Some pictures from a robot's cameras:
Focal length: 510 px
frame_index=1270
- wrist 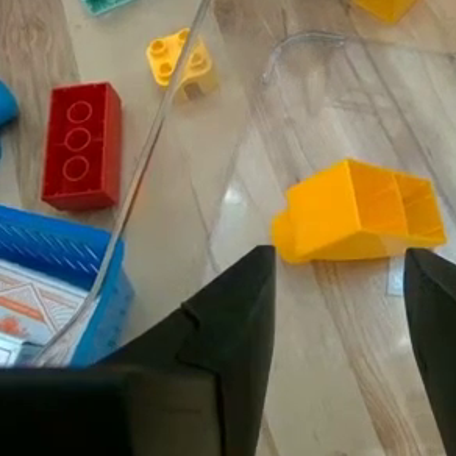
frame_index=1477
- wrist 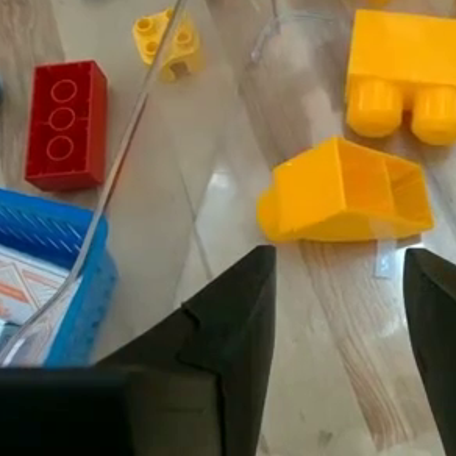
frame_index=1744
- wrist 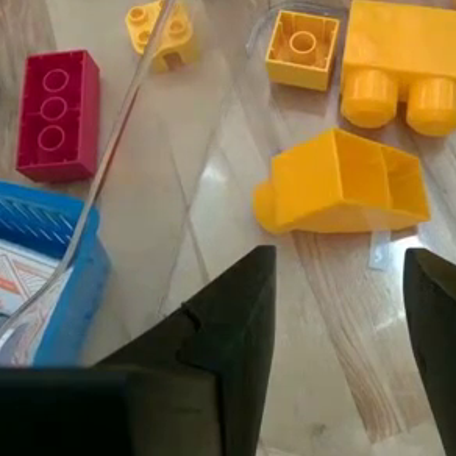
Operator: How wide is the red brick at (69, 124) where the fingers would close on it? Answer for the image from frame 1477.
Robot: 37 millimetres.
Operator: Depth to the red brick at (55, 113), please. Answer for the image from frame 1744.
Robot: 259 millimetres.
